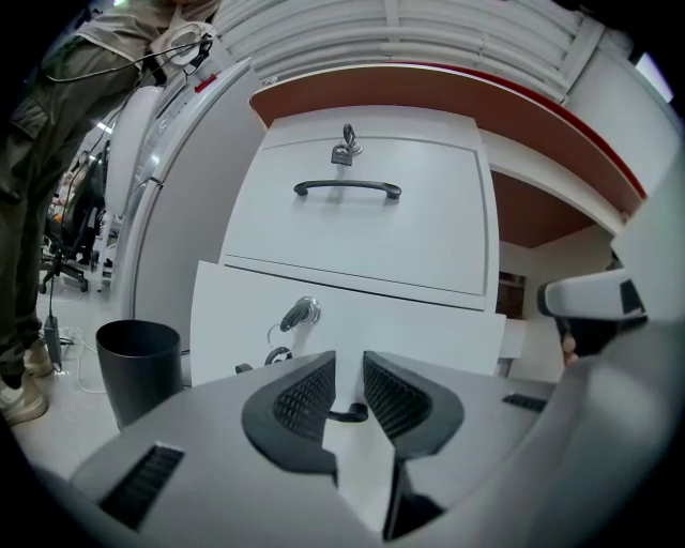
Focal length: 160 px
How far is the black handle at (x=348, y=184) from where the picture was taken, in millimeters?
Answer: 147mm
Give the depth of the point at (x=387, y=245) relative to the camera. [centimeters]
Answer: 14.9cm
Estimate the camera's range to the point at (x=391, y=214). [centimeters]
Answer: 15.2cm
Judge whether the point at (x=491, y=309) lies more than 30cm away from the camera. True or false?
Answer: False
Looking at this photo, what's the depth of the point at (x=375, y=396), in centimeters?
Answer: 9.6cm
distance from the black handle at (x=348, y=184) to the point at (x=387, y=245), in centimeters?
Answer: 7.1cm
